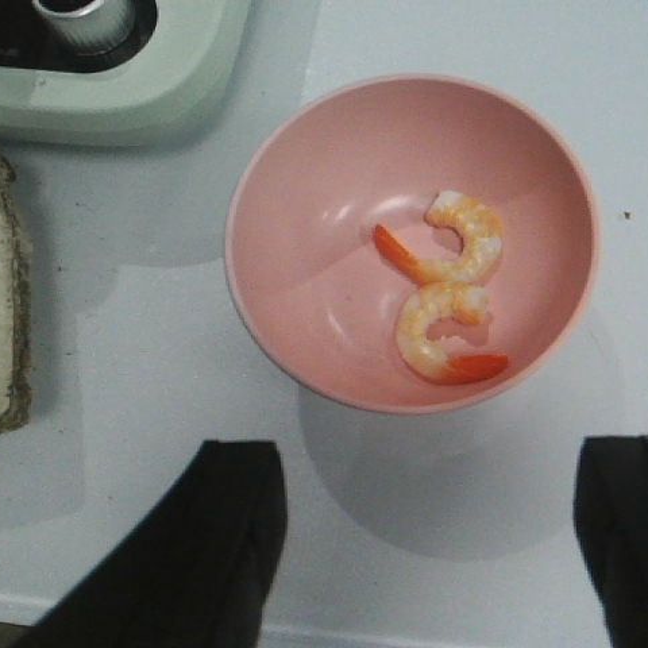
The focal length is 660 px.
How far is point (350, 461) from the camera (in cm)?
27.2
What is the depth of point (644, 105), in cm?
32.4
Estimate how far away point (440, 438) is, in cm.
27.4
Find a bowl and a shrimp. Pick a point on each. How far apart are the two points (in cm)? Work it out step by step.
Bowl: at (363, 158), depth ≈ 28.1 cm
Shrimp: at (442, 300), depth ≈ 27.4 cm
Offset in the image plane ≈ 6.8 cm
Depth offset = 28.1 − 27.4 = 0.7 cm
Straight-line distance = √(offset in the image plane² + depth offset²) = √(6.8² + 0.7²) = 6.8 cm
